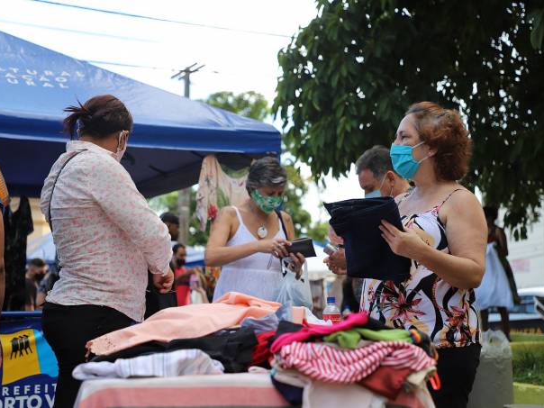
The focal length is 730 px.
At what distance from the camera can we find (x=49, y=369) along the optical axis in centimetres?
518

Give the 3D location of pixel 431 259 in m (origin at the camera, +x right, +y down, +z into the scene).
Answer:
(0.58, 0.20, 2.66)

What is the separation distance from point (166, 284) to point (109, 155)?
0.73 metres

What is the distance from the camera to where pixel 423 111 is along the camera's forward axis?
10.1 ft

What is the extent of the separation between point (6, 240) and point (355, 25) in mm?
4316

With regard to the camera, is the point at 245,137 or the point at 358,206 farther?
the point at 245,137

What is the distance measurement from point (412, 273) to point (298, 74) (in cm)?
575

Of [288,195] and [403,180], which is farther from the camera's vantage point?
[288,195]

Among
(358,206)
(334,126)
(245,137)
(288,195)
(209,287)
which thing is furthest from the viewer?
(288,195)

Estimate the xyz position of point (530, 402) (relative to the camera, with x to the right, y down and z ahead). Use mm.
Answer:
(2227, 1704, 6290)

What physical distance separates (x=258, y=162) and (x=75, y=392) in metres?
2.14

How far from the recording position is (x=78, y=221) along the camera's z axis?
3.04m

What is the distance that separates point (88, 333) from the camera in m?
3.00

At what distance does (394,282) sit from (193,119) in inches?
144

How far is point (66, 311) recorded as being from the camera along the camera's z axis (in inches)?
119

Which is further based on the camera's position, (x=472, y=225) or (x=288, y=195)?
(x=288, y=195)

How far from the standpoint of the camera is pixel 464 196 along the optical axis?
290cm

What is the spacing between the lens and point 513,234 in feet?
31.6

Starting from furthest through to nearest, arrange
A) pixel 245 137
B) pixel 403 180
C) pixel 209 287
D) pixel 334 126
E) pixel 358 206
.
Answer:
pixel 209 287, pixel 334 126, pixel 245 137, pixel 403 180, pixel 358 206

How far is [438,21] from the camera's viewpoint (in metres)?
8.29

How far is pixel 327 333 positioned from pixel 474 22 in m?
6.88

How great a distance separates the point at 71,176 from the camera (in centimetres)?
305

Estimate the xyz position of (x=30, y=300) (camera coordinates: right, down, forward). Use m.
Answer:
(-3.85, 1.53, 11.60)
